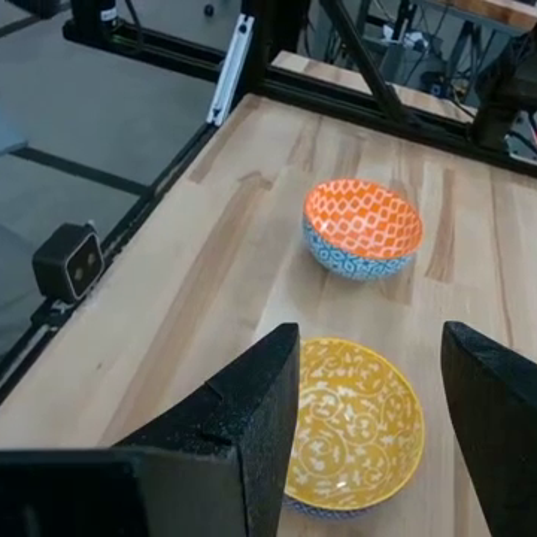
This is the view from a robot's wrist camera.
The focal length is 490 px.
Should the orange bowl located at <363, 218> be moved right or left so that it lands in the horizontal middle of the photo? Left.
Would a 30 centimetres advance of the gripper push its fingertips past the spot where they're even with the yellow bowl located at <360, 424>? Yes or no? Yes.
In the picture, does the path from the orange bowl located at <363, 218> to the yellow bowl located at <360, 424> go down or up? Down.
which direction does the yellow bowl located at <360, 424> have to move sideways to be centered in the pic? Left.
Say the robot moves its gripper 100 centimetres forward in the direction it's pointing. Would the fingertips end up past where they'd be level with the orange bowl located at <363, 218>? Yes or no? Yes.
